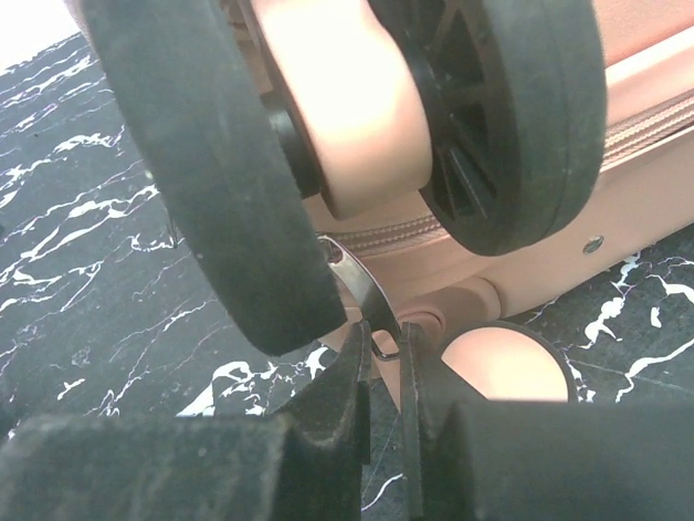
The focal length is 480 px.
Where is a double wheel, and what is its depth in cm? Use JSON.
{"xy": [435, 100], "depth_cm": 6.2}
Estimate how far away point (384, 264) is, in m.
0.14
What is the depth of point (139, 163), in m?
0.39
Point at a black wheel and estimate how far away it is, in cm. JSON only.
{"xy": [179, 77], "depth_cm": 4.3}
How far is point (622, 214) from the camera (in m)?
0.18
